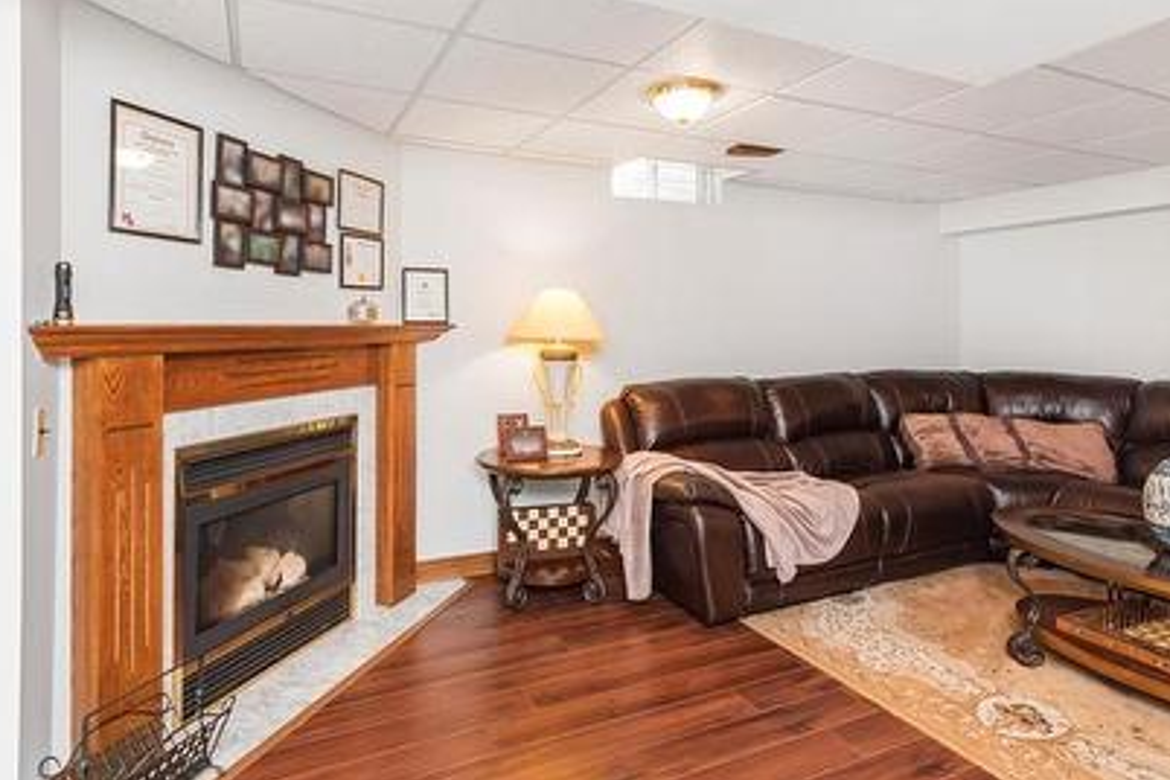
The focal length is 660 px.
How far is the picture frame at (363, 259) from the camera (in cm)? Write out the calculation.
Edge pixels: (361, 234), (361, 291)
True size ≈ 26.0 cm
Size in pixels = 291 - 234 = 57 px
Distance from the camera = focal length · true size / size in pixels = 660 · 26.0 / 57 = 301.1 cm
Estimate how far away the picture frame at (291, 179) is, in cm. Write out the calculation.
Edge pixels: (291, 157), (292, 203)
True size ≈ 18.1 cm
Size in pixels = √((292 - 291)² + (203 - 157)²) = 46 px
Distance from the camera = focal length · true size / size in pixels = 660 · 18.1 / 46 = 259.7 cm
